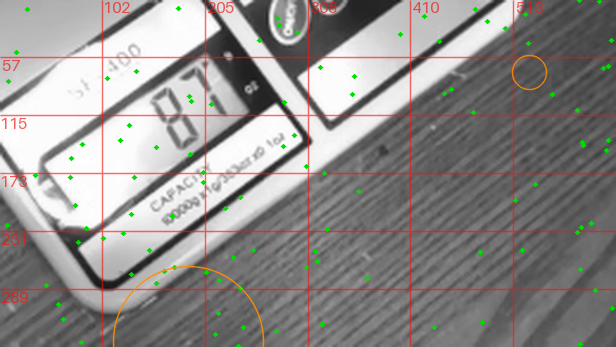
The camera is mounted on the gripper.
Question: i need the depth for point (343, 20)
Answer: 21.4 cm.

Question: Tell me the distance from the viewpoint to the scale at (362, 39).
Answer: 21.5 cm.

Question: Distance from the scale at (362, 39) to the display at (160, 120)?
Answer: 6.0 cm.

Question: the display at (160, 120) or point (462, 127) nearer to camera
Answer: The display at (160, 120).

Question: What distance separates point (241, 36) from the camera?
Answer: 20.6 cm.

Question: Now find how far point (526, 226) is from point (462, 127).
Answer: 3.3 cm.

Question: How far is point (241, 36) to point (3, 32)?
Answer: 6.3 cm.

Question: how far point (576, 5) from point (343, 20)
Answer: 7.8 cm.

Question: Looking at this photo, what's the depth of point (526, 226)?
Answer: 23.1 cm.

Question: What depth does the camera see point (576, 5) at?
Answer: 24.7 cm.

